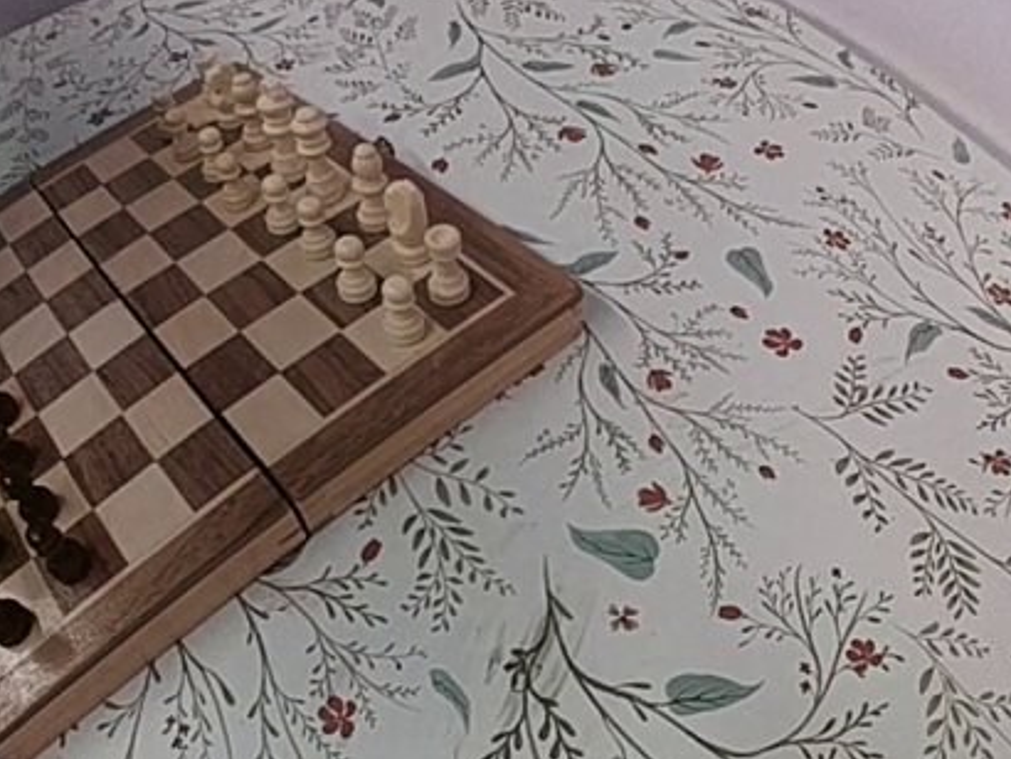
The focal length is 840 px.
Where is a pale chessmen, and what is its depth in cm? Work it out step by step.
Pixel: (450, 282)
Opposite edges: (445, 224), (450, 306)
Apparent size = sqrt((450 - 445)^2 + (306 - 224)^2) = 82 px
Actual size ≈ 3.2 cm
Distance from the camera = focal length * actual size / apparent size = 840 * 3.2 / 82 = 32.8 cm
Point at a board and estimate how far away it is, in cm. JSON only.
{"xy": [215, 405], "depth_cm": 30.5}
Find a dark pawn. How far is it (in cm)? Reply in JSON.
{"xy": [6, 619], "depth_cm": 25.0}
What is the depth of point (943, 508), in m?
0.30
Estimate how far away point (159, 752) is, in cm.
26.3
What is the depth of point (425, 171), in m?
0.41
